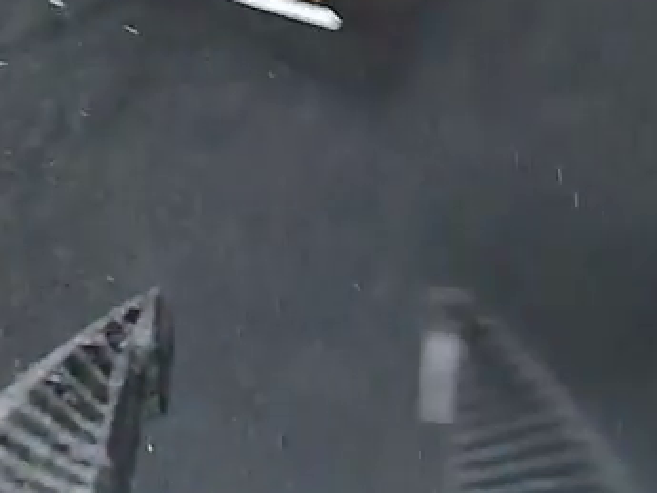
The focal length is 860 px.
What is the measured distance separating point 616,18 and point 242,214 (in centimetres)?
10.8

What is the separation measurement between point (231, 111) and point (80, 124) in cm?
3.9

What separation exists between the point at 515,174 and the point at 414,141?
27 mm

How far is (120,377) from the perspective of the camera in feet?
0.36

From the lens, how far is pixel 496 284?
22.5cm

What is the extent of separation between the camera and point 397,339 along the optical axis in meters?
0.22

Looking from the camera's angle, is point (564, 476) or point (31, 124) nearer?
point (564, 476)

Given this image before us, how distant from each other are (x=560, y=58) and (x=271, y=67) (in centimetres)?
7.4

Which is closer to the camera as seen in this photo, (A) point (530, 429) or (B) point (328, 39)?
(A) point (530, 429)

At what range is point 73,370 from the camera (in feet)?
0.36

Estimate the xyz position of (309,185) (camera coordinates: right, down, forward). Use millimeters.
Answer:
(-5, -16, 221)

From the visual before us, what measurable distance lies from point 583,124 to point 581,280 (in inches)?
1.57

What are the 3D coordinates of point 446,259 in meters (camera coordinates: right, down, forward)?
(0.030, 0.003, 0.224)

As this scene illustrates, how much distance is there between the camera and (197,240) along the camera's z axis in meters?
0.22

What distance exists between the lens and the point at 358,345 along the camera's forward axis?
0.22 m

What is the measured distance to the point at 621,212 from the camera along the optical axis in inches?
8.93

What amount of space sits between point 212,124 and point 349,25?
44mm

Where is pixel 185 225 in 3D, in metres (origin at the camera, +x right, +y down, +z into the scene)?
(-0.037, -0.005, 0.219)

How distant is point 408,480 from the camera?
0.22 meters

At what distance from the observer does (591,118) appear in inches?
8.91
